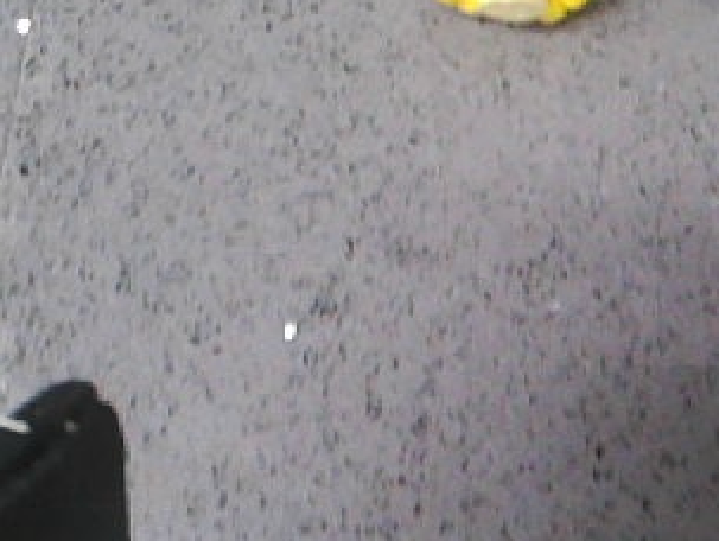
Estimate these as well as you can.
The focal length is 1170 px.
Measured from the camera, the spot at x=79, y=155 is 30.0 centimeters away.
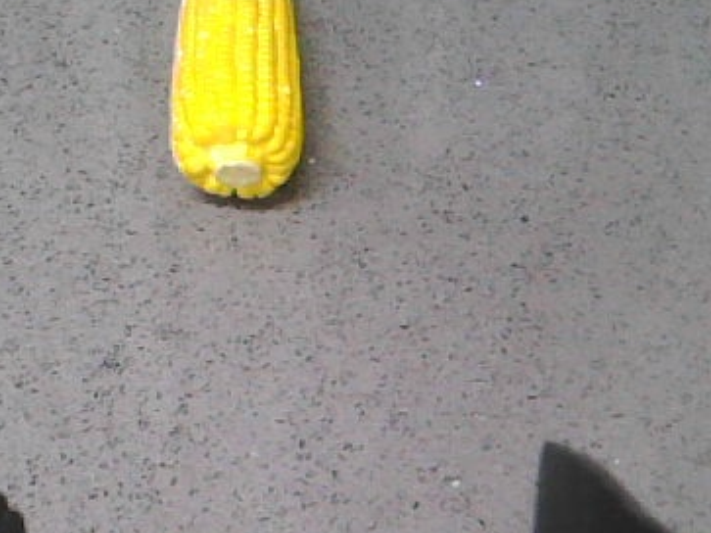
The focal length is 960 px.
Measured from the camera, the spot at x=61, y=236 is 36.0 centimeters away.
